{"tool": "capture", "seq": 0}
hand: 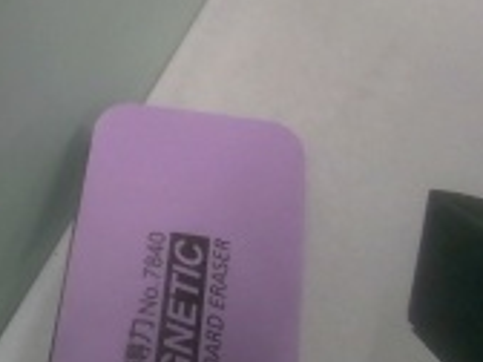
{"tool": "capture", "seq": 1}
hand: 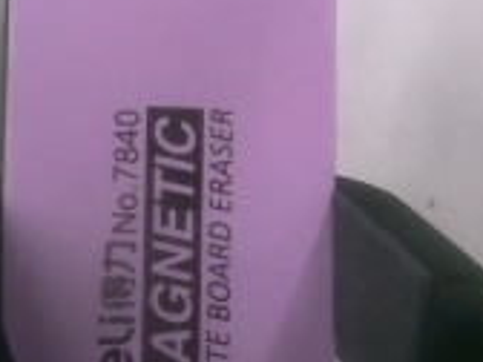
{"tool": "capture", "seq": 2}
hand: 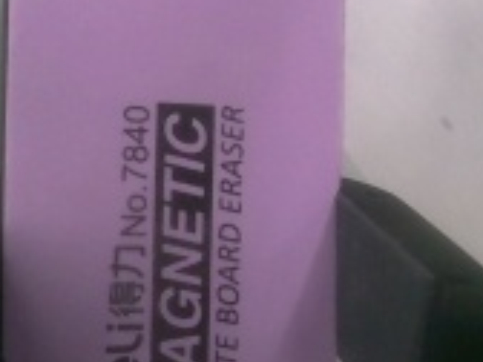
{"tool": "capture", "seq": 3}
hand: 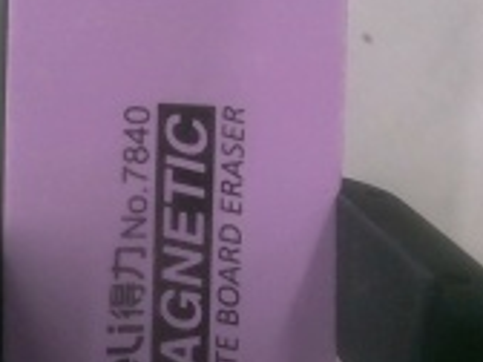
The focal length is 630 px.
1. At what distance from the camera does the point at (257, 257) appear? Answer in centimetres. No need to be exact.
approx. 8 centimeters
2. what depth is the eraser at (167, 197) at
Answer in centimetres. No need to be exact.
approx. 8 centimeters
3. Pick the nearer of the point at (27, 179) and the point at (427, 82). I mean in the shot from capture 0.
the point at (27, 179)
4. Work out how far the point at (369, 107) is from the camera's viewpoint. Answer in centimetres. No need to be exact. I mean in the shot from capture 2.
approx. 31 centimeters
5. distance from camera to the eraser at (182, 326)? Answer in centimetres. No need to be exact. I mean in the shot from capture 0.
approx. 13 centimeters
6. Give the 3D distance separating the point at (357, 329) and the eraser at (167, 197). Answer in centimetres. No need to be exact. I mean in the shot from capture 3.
approx. 3 centimeters
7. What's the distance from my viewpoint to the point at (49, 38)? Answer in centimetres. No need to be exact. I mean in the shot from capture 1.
approx. 8 centimeters
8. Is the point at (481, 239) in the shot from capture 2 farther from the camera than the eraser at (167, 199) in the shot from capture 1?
yes
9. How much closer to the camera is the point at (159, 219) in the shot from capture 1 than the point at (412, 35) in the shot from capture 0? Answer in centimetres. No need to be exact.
13 centimeters
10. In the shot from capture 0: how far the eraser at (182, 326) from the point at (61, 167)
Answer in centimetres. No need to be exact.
approx. 5 centimeters
